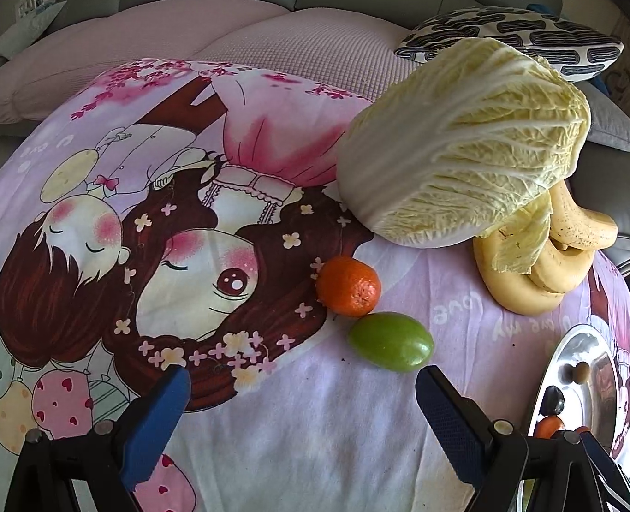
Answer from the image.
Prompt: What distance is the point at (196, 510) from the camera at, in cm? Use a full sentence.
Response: From where the picture was taken, the point at (196, 510) is about 10.7 cm away.

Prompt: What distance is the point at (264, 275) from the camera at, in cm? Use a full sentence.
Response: From where the picture was taken, the point at (264, 275) is about 18.5 cm away.

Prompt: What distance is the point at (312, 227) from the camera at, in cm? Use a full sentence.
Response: From where the picture was taken, the point at (312, 227) is about 20.6 cm away.

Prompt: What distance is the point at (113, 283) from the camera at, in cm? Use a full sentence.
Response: From where the picture was taken, the point at (113, 283) is about 16.2 cm away.

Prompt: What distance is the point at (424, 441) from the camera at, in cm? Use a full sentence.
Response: From where the picture was taken, the point at (424, 441) is about 15.2 cm away.

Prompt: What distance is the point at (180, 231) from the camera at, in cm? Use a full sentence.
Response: From where the picture was taken, the point at (180, 231) is about 18.6 cm away.

